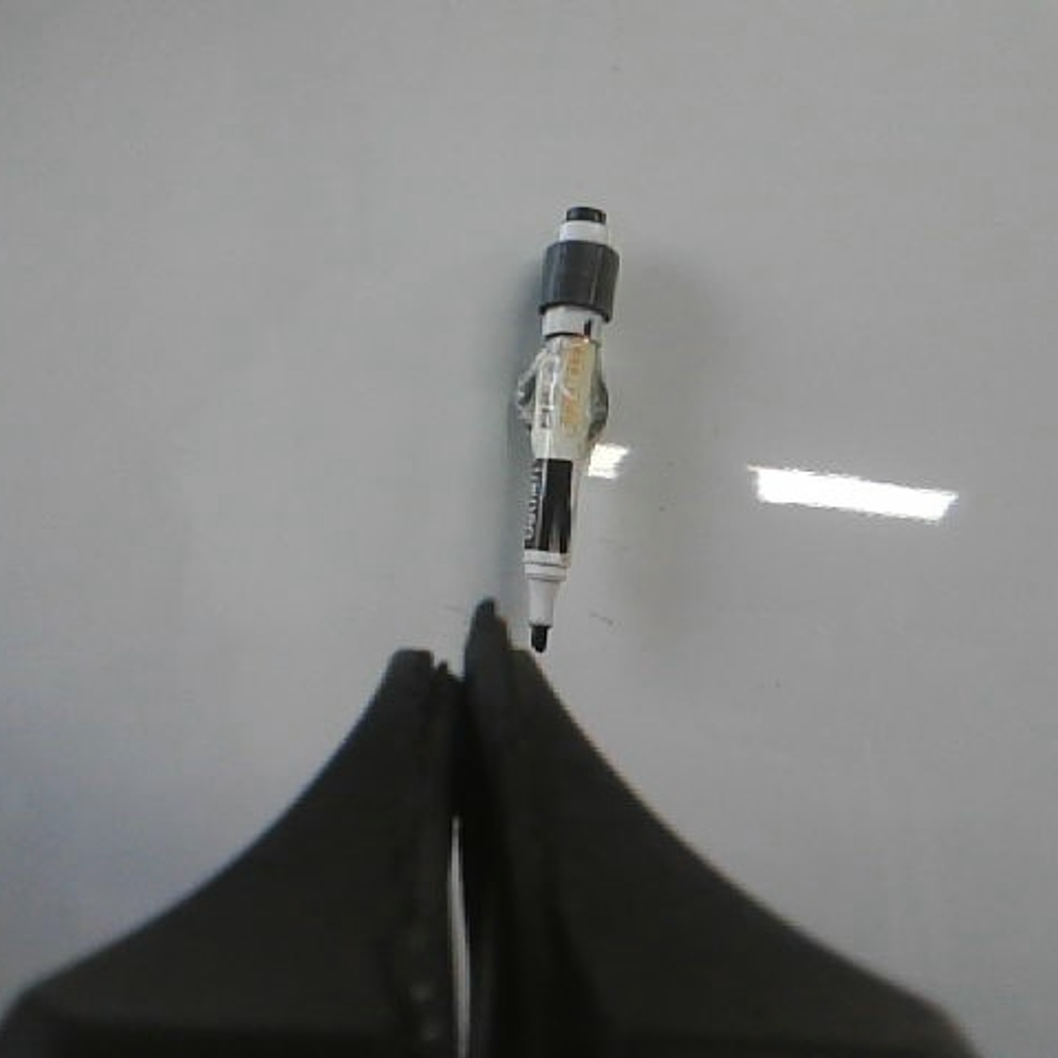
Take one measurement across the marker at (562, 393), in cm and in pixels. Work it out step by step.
Physical size: about 13.8 cm
Edges: (545, 649), (576, 207)
Size in the image = sqrt((576 - 545)^2 + (649 - 207)^2) = 443 px
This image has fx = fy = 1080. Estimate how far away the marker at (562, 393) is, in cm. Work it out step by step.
Depth = focal length * physical size / size in the image = 1080 * 13.8 / 443 = 33.6 cm
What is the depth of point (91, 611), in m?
0.356
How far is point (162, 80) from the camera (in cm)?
37.0
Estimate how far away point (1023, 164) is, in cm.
36.2
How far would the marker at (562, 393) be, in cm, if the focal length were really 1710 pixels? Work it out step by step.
Depth = focal length * physical size / size in the image = 1710 * 13.8 / 443 = 53.3 cm
